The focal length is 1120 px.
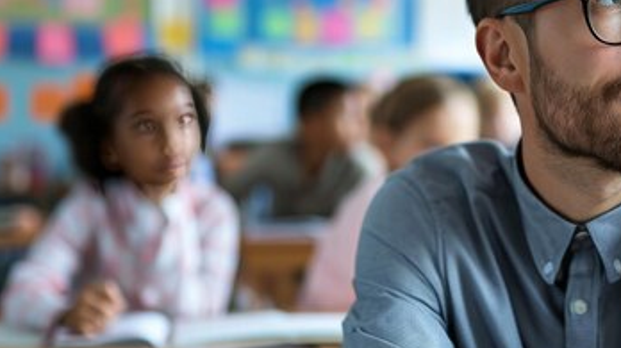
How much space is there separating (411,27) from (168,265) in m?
4.54

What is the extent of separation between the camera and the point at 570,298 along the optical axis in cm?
127

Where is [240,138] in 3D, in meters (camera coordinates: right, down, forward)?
(-0.37, -0.19, 5.90)

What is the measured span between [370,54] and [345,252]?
3.95 m

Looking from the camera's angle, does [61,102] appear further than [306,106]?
Yes

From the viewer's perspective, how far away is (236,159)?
5248mm

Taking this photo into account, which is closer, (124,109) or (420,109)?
(124,109)

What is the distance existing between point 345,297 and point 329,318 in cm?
39

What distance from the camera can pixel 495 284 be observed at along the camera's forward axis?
4.32 feet

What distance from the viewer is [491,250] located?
133 centimetres

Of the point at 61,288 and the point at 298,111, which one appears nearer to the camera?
the point at 61,288

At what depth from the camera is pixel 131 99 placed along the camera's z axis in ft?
4.58

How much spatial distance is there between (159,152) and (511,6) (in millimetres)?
458

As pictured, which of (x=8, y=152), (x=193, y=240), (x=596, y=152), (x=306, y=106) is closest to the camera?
(x=596, y=152)

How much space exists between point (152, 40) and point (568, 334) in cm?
521

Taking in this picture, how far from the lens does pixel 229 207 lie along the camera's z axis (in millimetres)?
2335

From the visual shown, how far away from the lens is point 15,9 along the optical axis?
6.15 m

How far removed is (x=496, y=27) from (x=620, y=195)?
253mm

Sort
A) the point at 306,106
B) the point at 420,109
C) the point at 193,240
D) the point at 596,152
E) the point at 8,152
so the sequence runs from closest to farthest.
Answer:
the point at 596,152 < the point at 193,240 < the point at 420,109 < the point at 306,106 < the point at 8,152

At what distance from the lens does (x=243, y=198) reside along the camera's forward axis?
16.1 feet

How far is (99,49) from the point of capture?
620 cm

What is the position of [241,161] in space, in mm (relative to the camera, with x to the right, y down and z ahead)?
(-308, -57, 5085)

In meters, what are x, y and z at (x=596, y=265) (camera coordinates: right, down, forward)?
(0.33, 0.10, 1.26)
